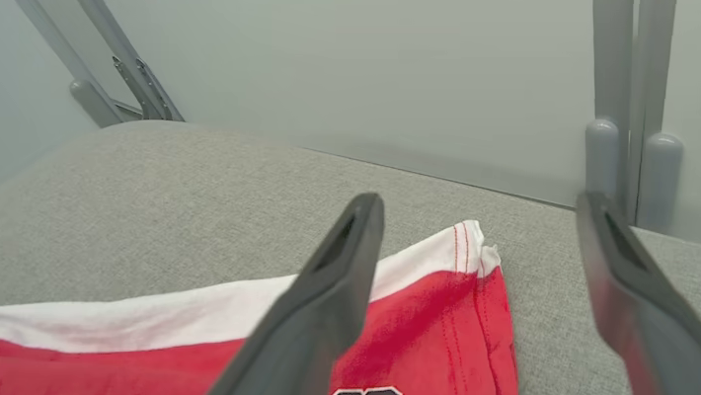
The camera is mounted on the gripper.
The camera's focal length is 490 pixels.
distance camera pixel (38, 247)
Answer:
431 mm.
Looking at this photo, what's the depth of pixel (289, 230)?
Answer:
361 mm.
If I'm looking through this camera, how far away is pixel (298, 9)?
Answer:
662 mm.
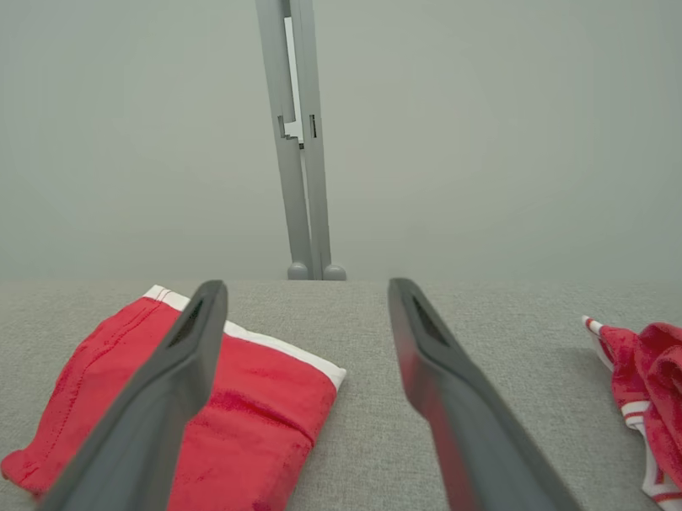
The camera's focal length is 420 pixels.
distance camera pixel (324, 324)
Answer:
363 mm.
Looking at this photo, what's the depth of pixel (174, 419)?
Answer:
73 mm.
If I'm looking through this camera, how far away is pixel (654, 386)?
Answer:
244 mm.
